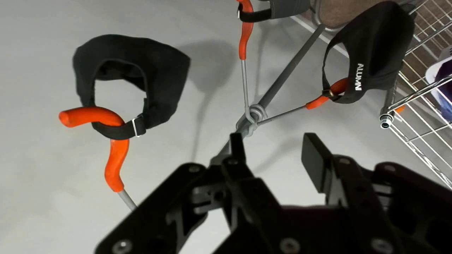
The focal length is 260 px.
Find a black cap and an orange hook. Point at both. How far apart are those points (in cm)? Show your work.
Black cap: pixel (375, 37), depth: about 44.1 cm
Orange hook: pixel (76, 116), depth: about 22.2 cm
Difference in the image plane: about 40.8 cm
Depth difference = 44.1 - 22.2 = 21.9 cm
Straight-line distance = sqrt(difference in the image plane^2 + depth difference^2) = sqrt(40.8^2 + 21.9^2) = 46.3 cm
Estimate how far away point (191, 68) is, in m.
0.95
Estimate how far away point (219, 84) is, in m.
0.95
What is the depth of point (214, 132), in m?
0.82
